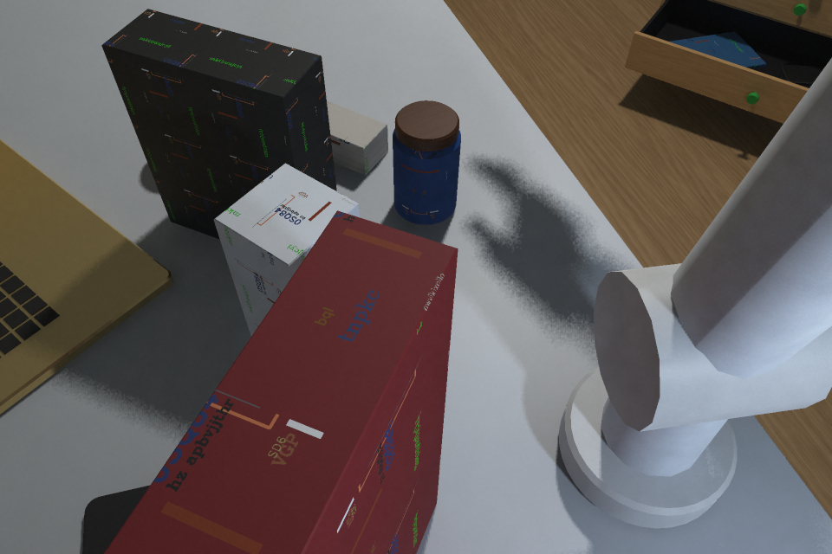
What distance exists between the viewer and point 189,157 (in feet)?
2.027

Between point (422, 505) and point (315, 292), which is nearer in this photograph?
point (315, 292)

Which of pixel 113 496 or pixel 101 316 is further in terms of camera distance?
pixel 101 316

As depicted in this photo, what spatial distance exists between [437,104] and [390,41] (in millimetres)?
309

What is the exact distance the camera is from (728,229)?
33.0cm

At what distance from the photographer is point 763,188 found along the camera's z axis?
299 mm

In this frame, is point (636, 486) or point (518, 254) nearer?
point (636, 486)

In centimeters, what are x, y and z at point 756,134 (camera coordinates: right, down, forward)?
(89.6, -37.6, 182.5)

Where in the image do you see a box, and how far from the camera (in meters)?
(218,112), 0.555 meters

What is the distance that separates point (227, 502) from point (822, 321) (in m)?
0.279

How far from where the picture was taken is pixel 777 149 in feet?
0.949

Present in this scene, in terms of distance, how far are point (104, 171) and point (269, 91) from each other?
0.339m

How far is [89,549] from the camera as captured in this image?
0.502 meters

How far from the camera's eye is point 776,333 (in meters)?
0.341

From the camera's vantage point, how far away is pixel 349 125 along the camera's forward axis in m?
0.753

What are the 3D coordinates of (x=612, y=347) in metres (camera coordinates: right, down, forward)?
(0.127, 0.046, 0.449)

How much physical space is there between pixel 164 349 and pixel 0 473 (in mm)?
155

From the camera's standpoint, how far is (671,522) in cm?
51.0
